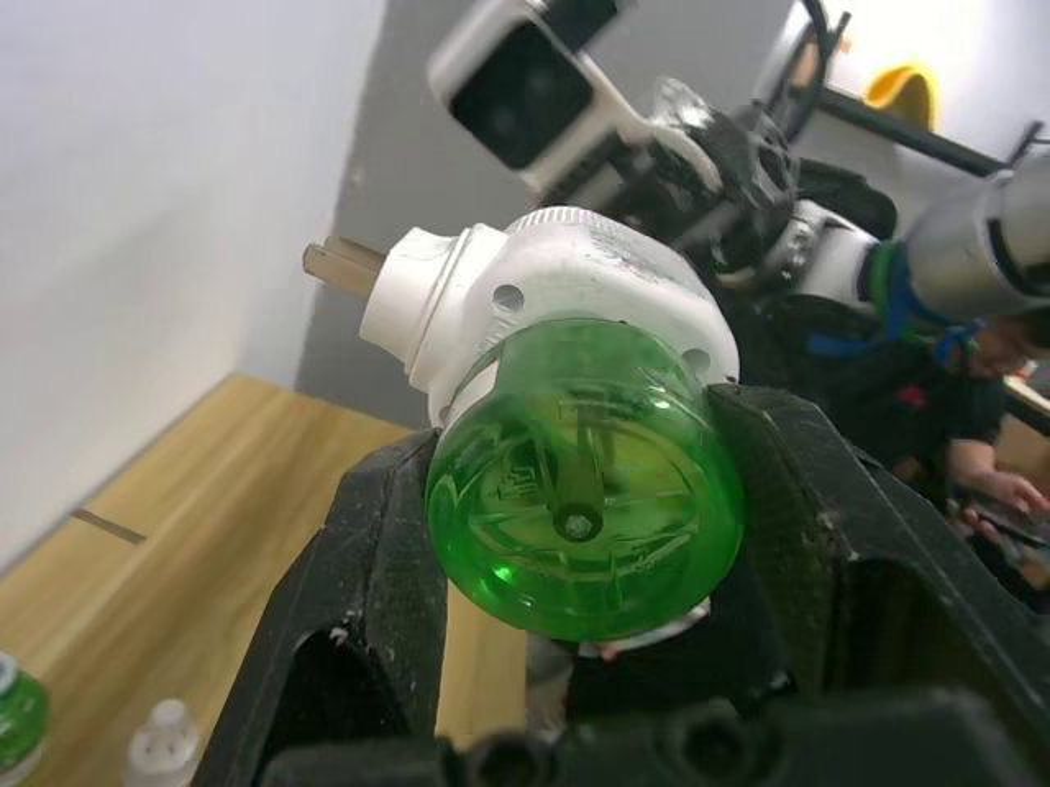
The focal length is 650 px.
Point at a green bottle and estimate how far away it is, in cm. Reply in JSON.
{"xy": [584, 500], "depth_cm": 8.6}
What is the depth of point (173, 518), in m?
0.369
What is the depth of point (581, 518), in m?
0.087
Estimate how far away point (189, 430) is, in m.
0.442
